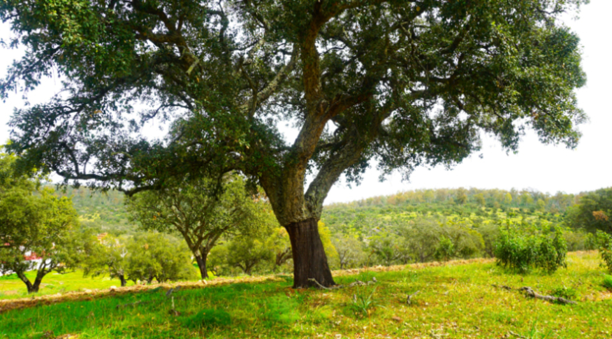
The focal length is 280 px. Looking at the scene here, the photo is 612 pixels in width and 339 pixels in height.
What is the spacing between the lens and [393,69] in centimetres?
760

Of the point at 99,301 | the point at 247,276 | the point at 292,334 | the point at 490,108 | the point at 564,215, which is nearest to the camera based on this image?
the point at 292,334

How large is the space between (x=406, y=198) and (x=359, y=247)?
5026 cm

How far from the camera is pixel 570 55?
7188 mm

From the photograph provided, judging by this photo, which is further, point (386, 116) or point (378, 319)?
point (386, 116)

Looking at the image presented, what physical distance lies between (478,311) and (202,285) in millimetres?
7805

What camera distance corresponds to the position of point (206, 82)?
23.7 ft

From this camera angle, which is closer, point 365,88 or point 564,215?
point 365,88

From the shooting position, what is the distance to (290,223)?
7.90 m

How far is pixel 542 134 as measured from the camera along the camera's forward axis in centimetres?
814

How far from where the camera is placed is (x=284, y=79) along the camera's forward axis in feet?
31.9

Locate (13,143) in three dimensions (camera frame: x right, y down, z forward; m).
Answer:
(-7.12, -0.63, 6.95)

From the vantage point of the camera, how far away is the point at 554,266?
8438mm

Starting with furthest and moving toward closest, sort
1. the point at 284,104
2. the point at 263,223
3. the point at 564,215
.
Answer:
the point at 564,215, the point at 263,223, the point at 284,104

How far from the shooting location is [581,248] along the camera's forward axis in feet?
107

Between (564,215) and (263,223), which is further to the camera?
(564,215)

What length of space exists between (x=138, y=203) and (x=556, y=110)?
742 inches

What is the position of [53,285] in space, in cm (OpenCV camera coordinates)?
(-2769, 1278, 3130)

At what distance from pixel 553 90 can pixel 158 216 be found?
18148 mm

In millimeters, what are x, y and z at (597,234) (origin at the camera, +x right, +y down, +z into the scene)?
(8579, 1922, 8383)

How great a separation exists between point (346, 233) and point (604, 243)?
3095cm

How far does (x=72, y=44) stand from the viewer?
189 inches

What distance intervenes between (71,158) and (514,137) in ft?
40.0
